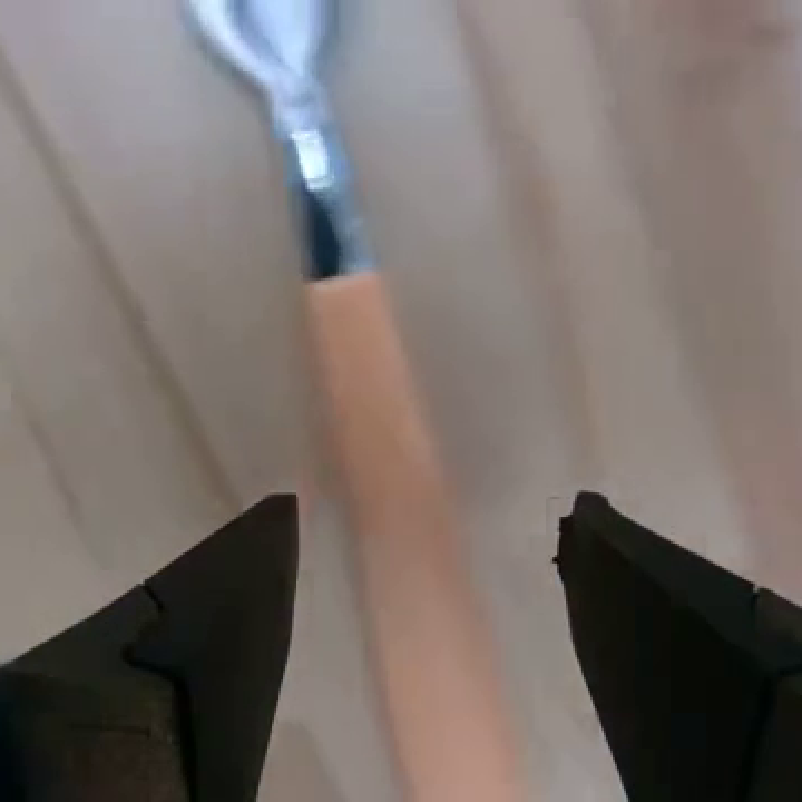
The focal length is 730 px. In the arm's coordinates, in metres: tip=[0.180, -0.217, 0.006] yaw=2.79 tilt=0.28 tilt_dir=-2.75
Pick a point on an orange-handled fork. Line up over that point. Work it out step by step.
Orange-handled fork: at (373, 446)
Going straight down, the gripper lands at: (406, 504)
Gap right in the image ≈ -0.006 m
Gap up in the image ≈ 0.010 m
Image right, in the arm's axes = (cos(yaw), sin(yaw)) = (cos(2.79), sin(2.79)) = (-0.939, 0.344)
Image up, in the arm's axes = (-sin(yaw), cos(yaw)) = (-0.344, -0.939)
Move = gap right * image right + gap up * image up = -0.006 * (-0.939, 0.344) + 0.010 * (-0.344, -0.939) = (0.002, -0.011) m
Goal = tip + move = (0.180, -0.217) + (0.002, -0.011) = (0.182, -0.228) m
Distance to move = sqrt(0.002^2 + (-0.011)^2) = 0.011 m
Lined up before moving (within 0.02 m)? 0.011 < 0.02, so yes
